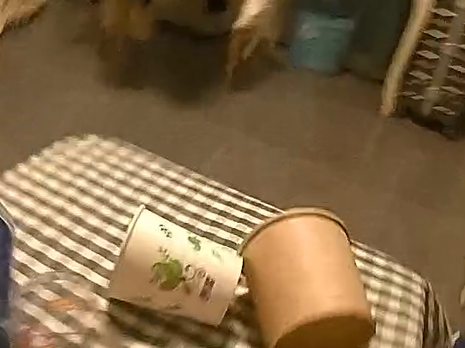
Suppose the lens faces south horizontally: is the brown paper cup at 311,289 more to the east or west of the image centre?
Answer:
west
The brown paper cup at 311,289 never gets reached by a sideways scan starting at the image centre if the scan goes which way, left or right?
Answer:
left
